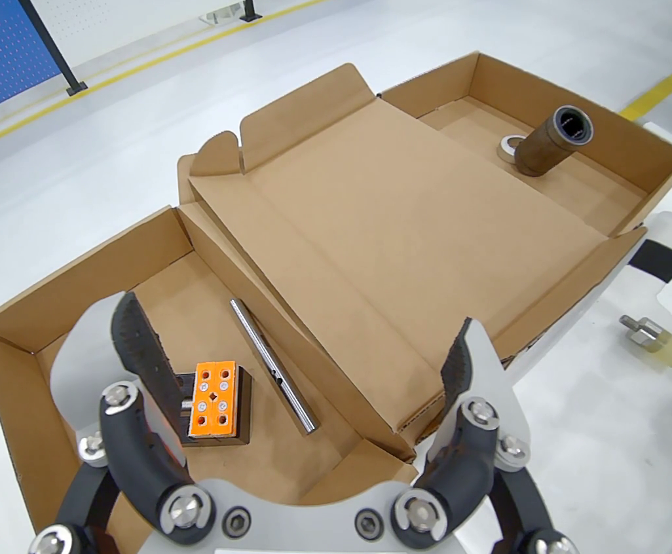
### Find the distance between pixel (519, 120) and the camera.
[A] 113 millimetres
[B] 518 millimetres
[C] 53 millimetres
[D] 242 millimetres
B

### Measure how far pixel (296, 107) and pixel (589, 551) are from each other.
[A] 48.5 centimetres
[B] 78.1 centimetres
A

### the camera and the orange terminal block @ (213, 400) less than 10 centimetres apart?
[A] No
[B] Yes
A

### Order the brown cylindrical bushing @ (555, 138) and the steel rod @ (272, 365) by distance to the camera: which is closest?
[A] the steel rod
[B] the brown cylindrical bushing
A

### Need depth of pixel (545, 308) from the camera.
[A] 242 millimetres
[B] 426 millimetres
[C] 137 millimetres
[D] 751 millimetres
A

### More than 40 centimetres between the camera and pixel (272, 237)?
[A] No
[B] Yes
A

